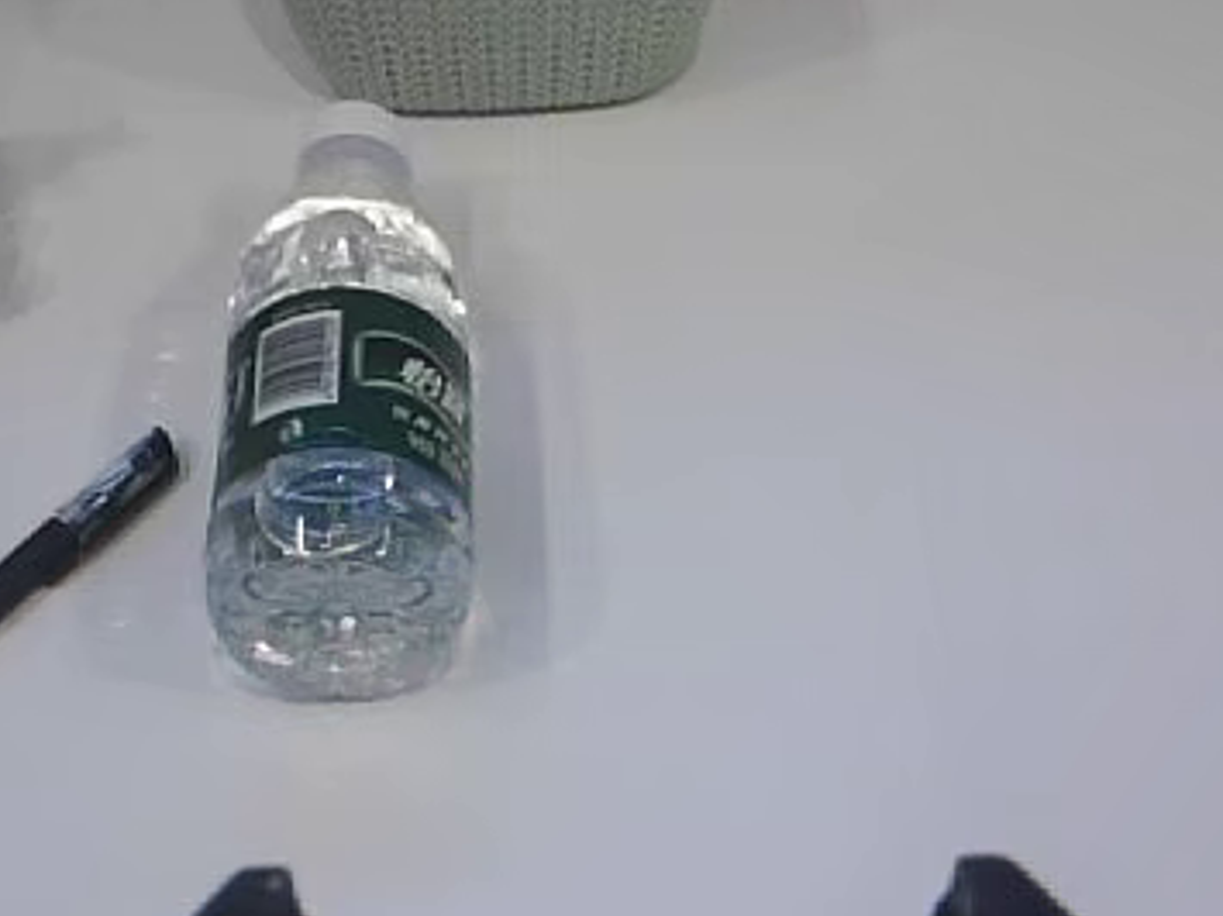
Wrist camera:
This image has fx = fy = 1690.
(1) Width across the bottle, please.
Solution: 0.057 m
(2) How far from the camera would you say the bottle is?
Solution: 0.367 m or so.
